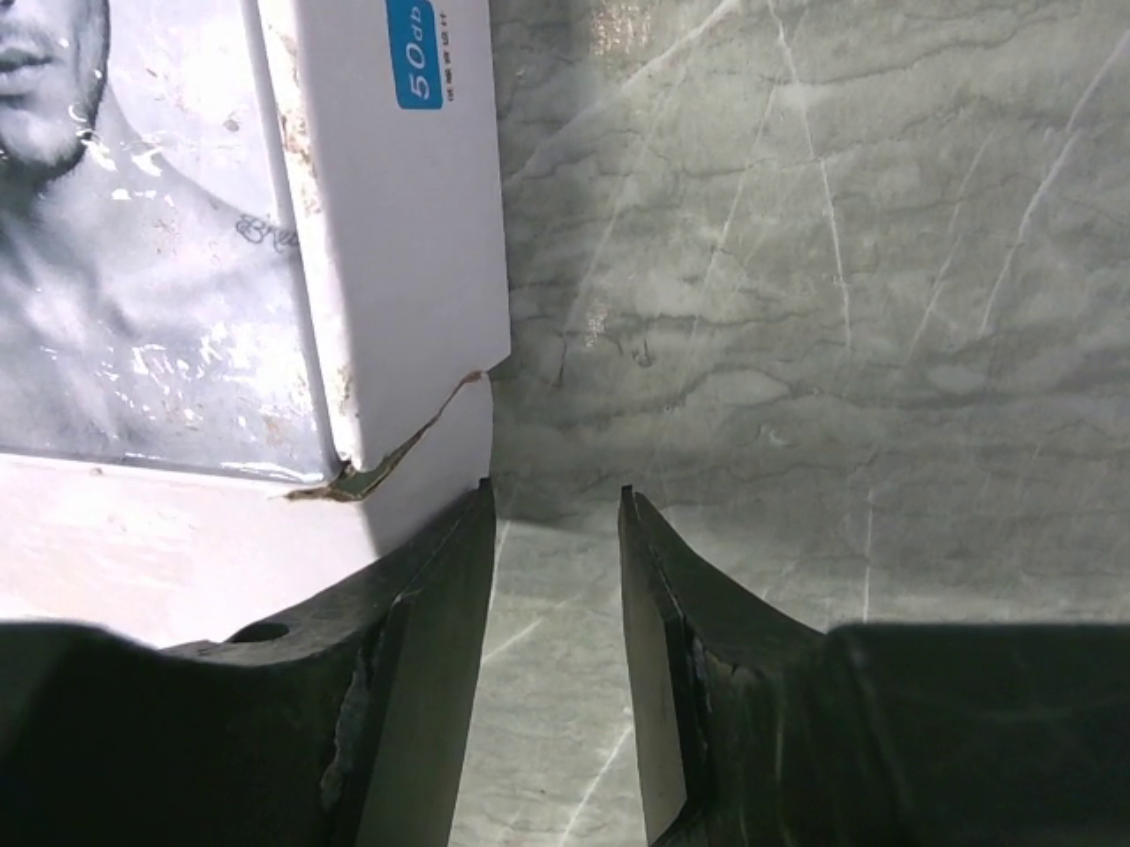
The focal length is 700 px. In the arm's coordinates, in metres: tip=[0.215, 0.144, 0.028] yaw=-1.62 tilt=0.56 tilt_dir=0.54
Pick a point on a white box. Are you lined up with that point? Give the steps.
White box: pixel (241, 413)
Where the gripper would land: (582, 468)
Gap right in the picture ≈ -0.034 m
Gap up in the picture ≈ 0.034 m
Picture right, in the arm's axes = (cos(yaw), sin(yaw)) = (cos(-1.62), sin(-1.62)) = (-0.049, -0.999)
Picture up, in the arm's axes = (-sin(yaw), cos(yaw)) = (0.999, -0.049)
Move = gap right × picture right + gap up × picture up = -0.034 × (-0.049, -0.999) + 0.034 × (0.999, -0.049) = (0.036, 0.032) m
Goal = tip + move = (0.215, 0.144) + (0.036, 0.032) = (0.251, 0.176) m
Distance to move = √(0.036² + 0.032²) = 0.048 m
Lined up (within 0.02 m)? 0.048 ≥ 0.02, so no
